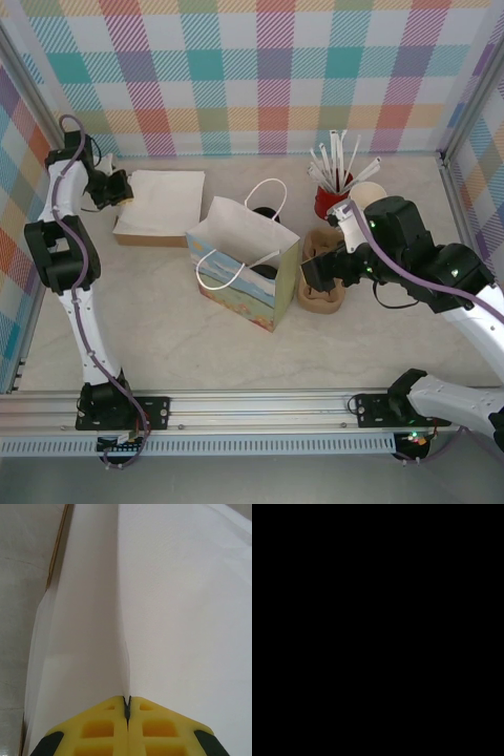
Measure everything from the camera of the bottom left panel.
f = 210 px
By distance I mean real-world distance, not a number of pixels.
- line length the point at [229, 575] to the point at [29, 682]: 8.2 inches
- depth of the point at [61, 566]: 5.7 inches
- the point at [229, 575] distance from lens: 8.2 inches
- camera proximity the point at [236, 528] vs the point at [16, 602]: the point at [16, 602]
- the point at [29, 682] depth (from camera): 5.9 inches
